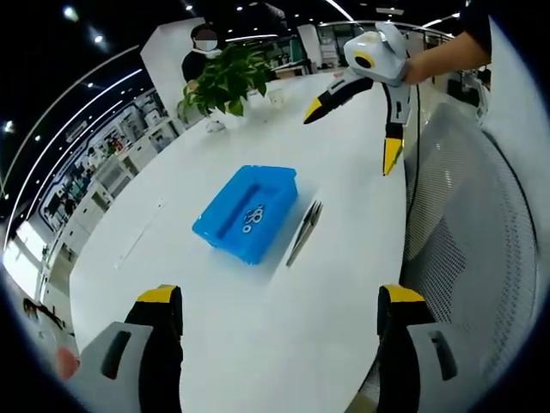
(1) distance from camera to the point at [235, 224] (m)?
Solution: 0.324
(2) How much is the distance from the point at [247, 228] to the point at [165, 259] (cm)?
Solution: 19.5
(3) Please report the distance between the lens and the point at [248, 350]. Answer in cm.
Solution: 17.3
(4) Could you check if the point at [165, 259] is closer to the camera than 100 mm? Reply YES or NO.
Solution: NO.
